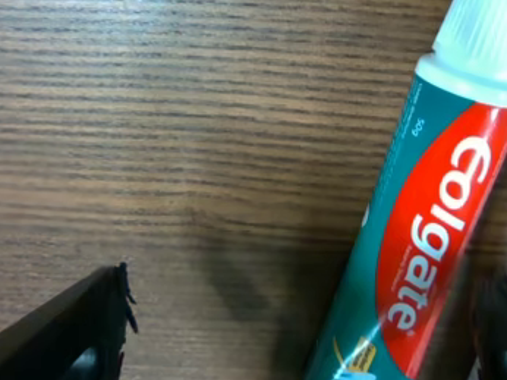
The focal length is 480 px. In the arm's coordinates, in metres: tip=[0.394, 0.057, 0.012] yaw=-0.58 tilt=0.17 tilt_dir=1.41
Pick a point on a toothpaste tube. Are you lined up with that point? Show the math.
Toothpaste tube: pixel (469, 93)
Going straight down, the gripper lands at: (307, 226)
Gap right in the picture ≈ 0.031 m
Gap up in the picture ≈ 0.041 m
Picture right, in the arm's axes = (cos(yaw), sin(yaw)) = (cos(-0.58), sin(-0.58)) = (0.836, -0.548)
Picture up, in the arm's axes = (-sin(yaw), cos(yaw)) = (0.548, 0.836)
Move = gap right * picture right + gap up * picture up = 0.031 * (0.836, -0.548) + 0.041 * (0.548, 0.836) = (0.048, 0.017) m
New position = tip + move = (0.394, 0.057) + (0.048, 0.017) = (0.442, 0.074) m
Length of the move = sqrt(0.048^2 + 0.017^2) = 0.051 m
Lined up (within 0.02 m)? 0.051 >= 0.02, so no
